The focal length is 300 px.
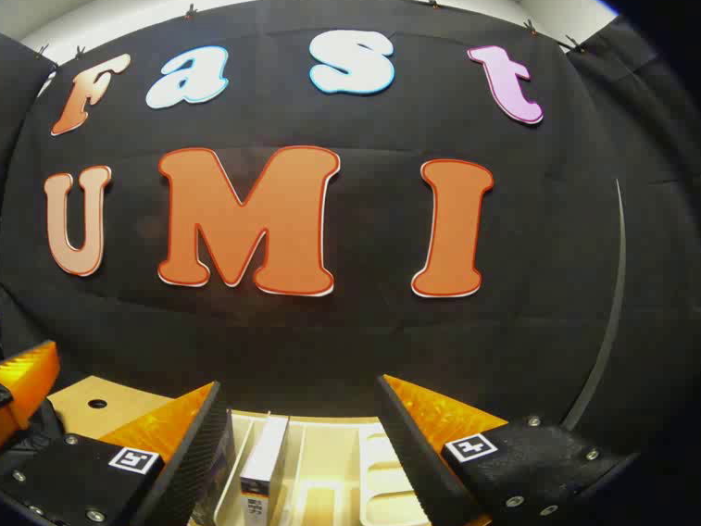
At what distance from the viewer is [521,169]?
0.58m

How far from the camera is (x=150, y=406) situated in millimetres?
539

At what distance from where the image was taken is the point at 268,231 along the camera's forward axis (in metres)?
0.53

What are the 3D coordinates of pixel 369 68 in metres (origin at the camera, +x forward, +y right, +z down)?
(0.525, 0.070, -0.485)

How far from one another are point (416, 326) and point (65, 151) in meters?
1.02

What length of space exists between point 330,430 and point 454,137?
25.95 inches

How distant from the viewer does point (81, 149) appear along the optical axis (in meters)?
0.46

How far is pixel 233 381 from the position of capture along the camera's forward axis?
23.51 inches

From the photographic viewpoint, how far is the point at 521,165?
576mm

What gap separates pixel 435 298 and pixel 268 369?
1.296 ft

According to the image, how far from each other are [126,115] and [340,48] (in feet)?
1.80

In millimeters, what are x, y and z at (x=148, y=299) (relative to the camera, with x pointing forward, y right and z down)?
(535, -437, 98)

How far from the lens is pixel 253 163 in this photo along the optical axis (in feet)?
1.68

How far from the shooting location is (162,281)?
1.741 feet

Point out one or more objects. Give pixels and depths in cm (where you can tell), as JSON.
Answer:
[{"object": "white shelf", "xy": [331, 491]}, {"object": "cloth wall", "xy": [285, 339], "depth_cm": 58.0}]
